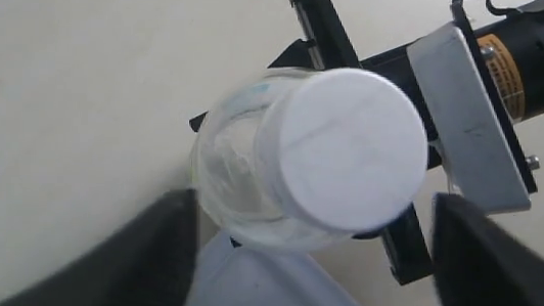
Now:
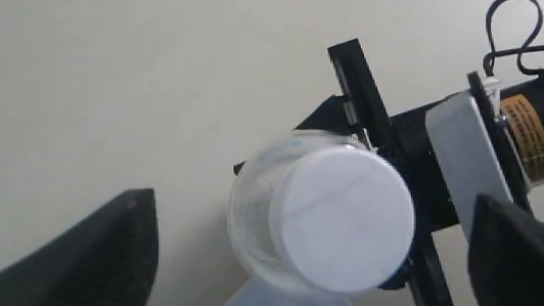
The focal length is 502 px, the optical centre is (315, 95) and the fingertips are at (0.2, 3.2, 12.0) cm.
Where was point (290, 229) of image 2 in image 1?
[291, 162]
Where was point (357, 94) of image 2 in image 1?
[322, 39]
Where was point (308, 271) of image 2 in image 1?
[313, 208]
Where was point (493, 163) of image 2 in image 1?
[482, 95]
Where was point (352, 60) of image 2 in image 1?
[316, 3]
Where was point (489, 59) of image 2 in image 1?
[458, 0]
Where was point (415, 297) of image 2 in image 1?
[388, 246]
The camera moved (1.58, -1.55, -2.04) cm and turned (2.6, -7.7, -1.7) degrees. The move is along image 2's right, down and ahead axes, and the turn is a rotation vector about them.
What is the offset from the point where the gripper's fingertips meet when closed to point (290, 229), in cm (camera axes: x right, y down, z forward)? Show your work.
Same point in image 1: (291, 162)
Lens distortion: small
Without the rotation = (291, 162) rotated by (-2.6, 7.7, 1.7) degrees = (356, 186)
Parallax in x = 356 − 290 = 66 px
Pixels from centre = 356 − 315 = 41 px
Depth = (focal length × move right − pixels from centre × move ahead) ÷ parallax = (502 × 1.58 − 41 × (-2.04)) ÷ 66 = (793.16 − (-83.64)) ÷ 66 = 876.8 ÷ 66 = 13.3 cm
Right of the camera = (x − centre x) × depth ÷ focal length = (290 − 315) × 13.3 ÷ 502 = -0.7 cm
Down from the camera = (y − centre y) × depth ÷ focal length = (229 − 95) × 13.3 ÷ 502 = 3.6 cm
Offset = (right, down, depth) − fingertips = (-0.7, 3.6, 13.3) − (0.2, 3.2, 12.0) = (-0.9, 0.4, 1.3) cm
Would closing now pinch that exact spot? maybe
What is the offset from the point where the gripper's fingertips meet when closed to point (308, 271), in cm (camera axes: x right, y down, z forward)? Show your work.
Same point in image 1: (313, 208)
Lens distortion: small
Without the rotation = (313, 208) rotated by (-2.6, 7.7, 1.7) degrees = (377, 234)
Parallax in x = 377 − 308 = 69 px
Pixels from centre = 377 − 315 = 62 px
Depth = (focal length × move right − pixels from centre × move ahead) ÷ parallax = (502 × 1.58 − 62 × (-2.04)) ÷ 69 = (793.16 − (-126.48)) ÷ 69 = 919.64 ÷ 69 = 13.3 cm
Right of the camera = (x − centre x) × depth ÷ focal length = (308 − 315) × 13.3 ÷ 502 = -0.2 cm
Down from the camera = (y − centre y) × depth ÷ focal length = (271 − 95) × 13.3 ÷ 502 = 4.7 cm
Offset = (right, down, depth) − fingertips = (-0.2, 4.7, 13.3) − (0.2, 3.2, 12.0) = (-0.4, 1.5, 1.3) cm
Would closing now pinch that exact spot? no
